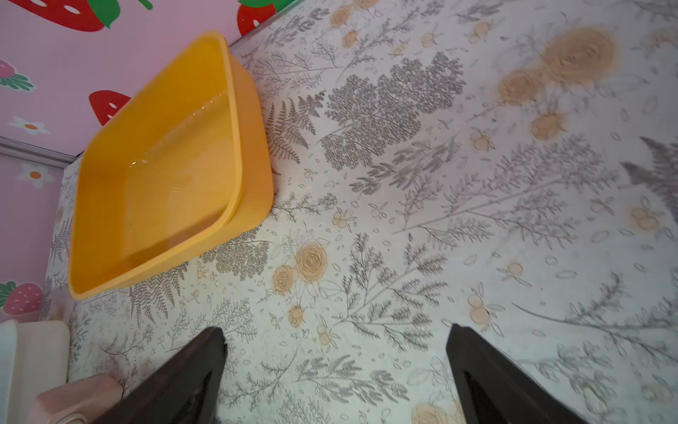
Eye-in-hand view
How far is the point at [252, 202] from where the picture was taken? 24.7 cm
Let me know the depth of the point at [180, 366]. 7.4 cm
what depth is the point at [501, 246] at 18.6 cm
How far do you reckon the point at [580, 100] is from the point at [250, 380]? 38.8 cm
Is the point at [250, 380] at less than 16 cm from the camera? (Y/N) N
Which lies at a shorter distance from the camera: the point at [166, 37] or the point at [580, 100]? The point at [580, 100]
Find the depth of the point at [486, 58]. 21.5 cm
